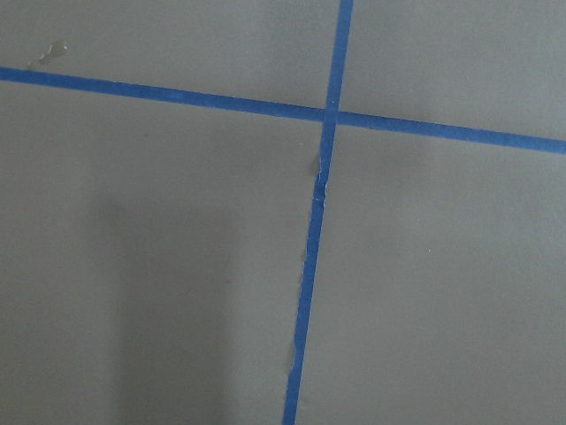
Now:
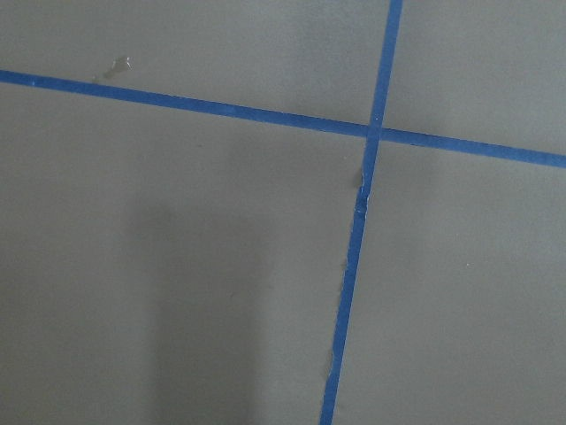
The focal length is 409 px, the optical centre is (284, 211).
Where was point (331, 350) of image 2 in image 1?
[293, 343]
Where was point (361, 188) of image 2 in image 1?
[318, 175]
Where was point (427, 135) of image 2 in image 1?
[385, 118]
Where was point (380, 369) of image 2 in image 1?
[344, 360]
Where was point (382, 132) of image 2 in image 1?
[339, 116]
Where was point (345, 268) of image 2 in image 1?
[305, 259]
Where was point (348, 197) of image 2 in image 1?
[306, 184]
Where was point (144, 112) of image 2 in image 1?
[85, 100]
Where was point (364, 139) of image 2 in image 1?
[321, 124]
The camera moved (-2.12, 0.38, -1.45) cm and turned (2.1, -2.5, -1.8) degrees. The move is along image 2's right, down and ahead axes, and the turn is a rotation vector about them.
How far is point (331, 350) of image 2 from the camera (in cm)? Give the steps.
In image 1: (293, 343)
Lens distortion: small
Without the rotation = (293, 343) rotated by (-2.1, 2.5, 1.8) degrees = (307, 361)
Disparity in x = 307 − 331 = -24 px
Pixels from centre = 307 − 284 = 23 px
Depth = (focal length × move right − pixels from centre × move ahead) / disparity = (409 × (-2.12) − 23 × (-1.45)) / (-24) = (-867.08 − (-33.35)) / (-24) = -833.73 / (-24) = 34.7 cm
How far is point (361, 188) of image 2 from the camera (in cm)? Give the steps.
In image 1: (318, 175)
Lens distortion: small
Without the rotation = (318, 175) rotated by (-2.1, 2.5, 1.8) degrees = (337, 191)
Disparity in x = 337 − 361 = -24 px
Pixels from centre = 337 − 284 = 53 px
Depth = (focal length × move right − pixels from centre × move ahead) / disparity = (409 × (-2.12) − 53 × (-1.45)) / (-24) = (-867.08 − (-76.85)) / (-24) = -790.23 / (-24) = 32.9 cm
